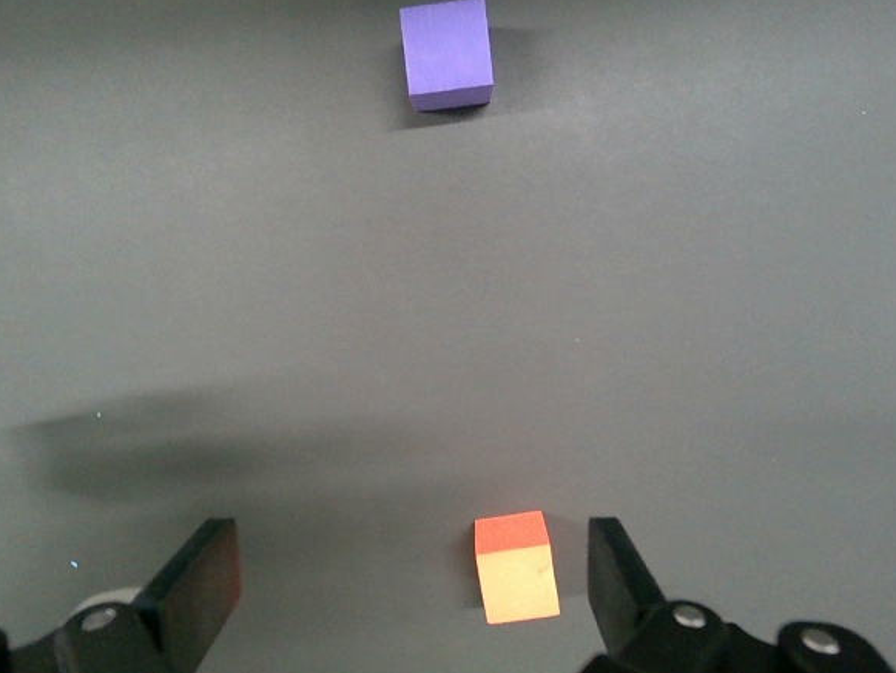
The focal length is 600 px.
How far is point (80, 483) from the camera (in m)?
0.55
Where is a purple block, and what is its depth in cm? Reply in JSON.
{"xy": [448, 50], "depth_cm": 42.5}
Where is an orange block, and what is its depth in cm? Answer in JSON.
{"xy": [515, 565], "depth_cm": 48.1}
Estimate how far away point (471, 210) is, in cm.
49.5
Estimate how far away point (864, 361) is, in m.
0.50
